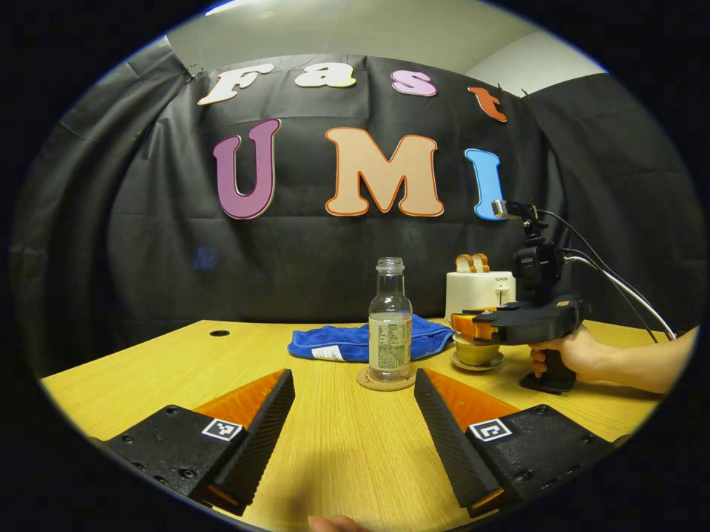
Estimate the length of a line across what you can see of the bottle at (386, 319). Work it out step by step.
Physical span ≈ 5.8 cm
Edges: (368, 319), (411, 319)
Apparent span = 411 − 368 = 43 px
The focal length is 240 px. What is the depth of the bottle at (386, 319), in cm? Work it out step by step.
Depth = focal length × physical span / apparent span = 240 × 5.8 / 43 = 32.4 cm
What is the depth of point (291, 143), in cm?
57.9
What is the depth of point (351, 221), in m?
0.622
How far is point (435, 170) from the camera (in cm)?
63.9
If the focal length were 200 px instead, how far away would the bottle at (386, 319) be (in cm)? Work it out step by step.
Depth = focal length × physical span / apparent span = 200 × 5.8 / 43 = 27.0 cm
